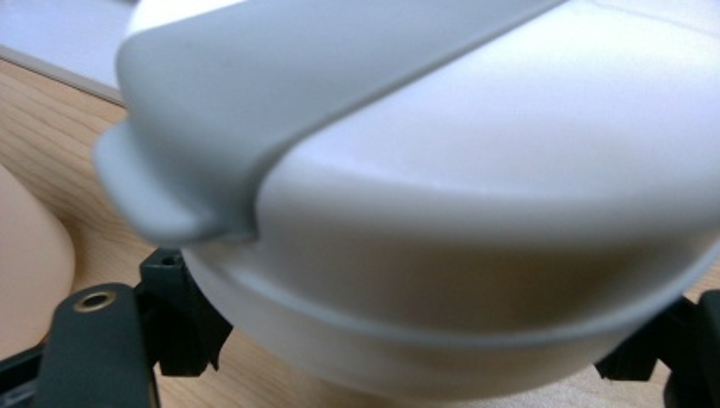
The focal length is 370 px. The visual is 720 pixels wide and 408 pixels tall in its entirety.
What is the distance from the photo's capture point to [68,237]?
144mm

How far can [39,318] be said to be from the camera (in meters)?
0.125

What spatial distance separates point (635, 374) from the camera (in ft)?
0.243

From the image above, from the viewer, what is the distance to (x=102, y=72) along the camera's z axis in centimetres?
20.3

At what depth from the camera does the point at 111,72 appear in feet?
0.666

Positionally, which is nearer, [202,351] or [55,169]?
[202,351]

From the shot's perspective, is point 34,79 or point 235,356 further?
point 34,79

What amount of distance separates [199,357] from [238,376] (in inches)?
2.29

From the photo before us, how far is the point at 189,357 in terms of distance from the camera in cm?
7.4

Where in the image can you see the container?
(474, 255)

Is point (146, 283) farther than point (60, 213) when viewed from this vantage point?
No

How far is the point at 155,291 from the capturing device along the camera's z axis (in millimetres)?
72

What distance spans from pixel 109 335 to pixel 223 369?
0.079 metres

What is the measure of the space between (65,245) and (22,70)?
162mm

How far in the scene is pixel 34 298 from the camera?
0.123 m

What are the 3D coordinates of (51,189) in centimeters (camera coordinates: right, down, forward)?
(-14.2, -0.7, 17.0)

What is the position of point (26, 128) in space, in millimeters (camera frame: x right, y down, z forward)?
(-176, -40, 194)

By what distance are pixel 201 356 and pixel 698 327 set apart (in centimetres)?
9.2
